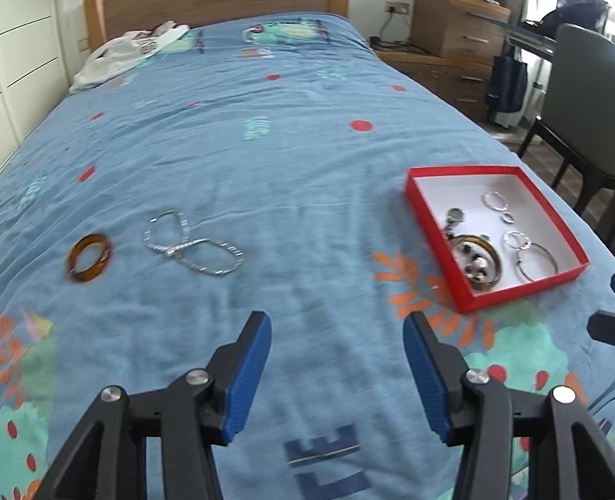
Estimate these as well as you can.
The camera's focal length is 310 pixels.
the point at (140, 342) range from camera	27.6 centimeters.
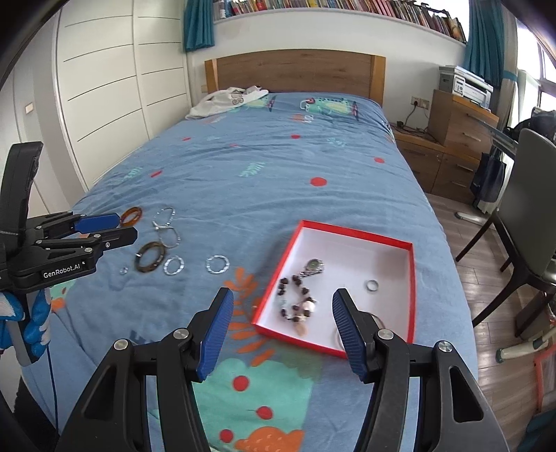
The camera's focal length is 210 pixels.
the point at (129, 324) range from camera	27.2 centimeters.
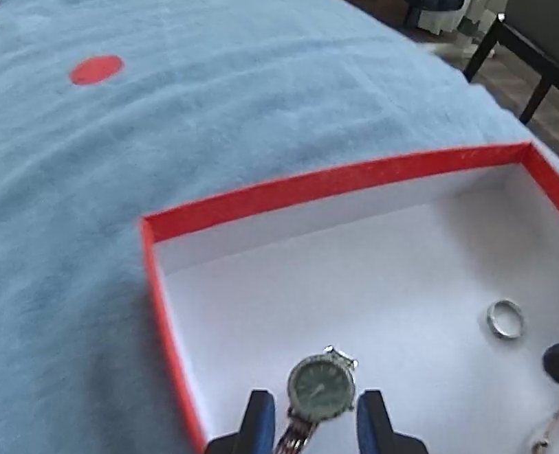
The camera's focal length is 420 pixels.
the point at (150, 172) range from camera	21.8 centimeters.
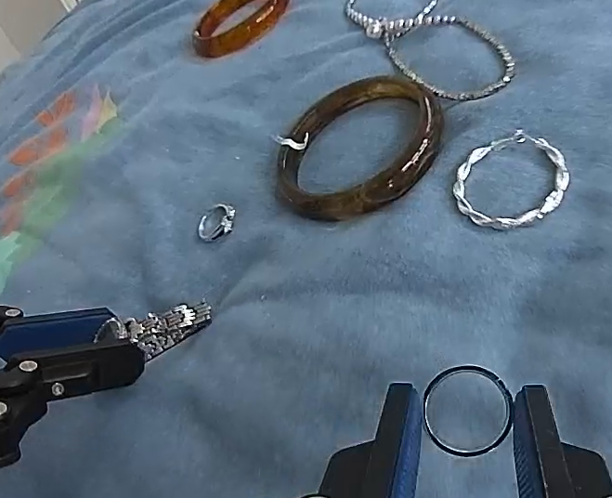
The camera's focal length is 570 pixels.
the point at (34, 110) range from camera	50.3 centimeters.
